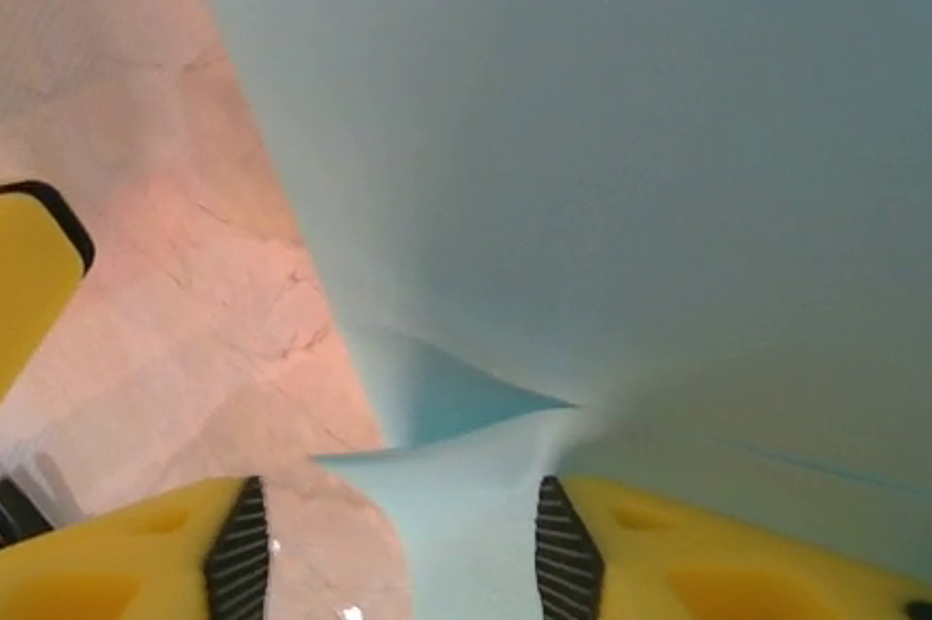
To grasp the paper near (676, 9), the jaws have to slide right.
